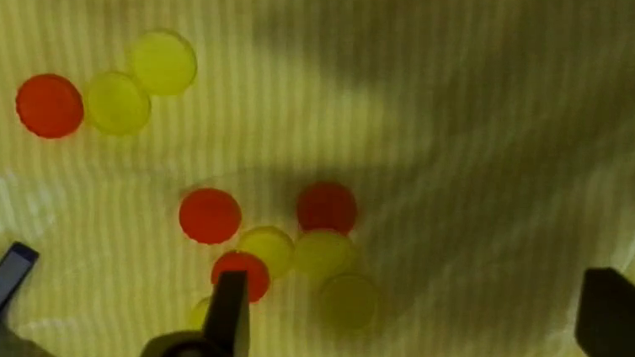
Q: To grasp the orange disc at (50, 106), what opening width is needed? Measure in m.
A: Looks like 0.034 meters.
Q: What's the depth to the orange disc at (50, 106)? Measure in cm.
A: It's roughly 30.9 centimeters from the lens.
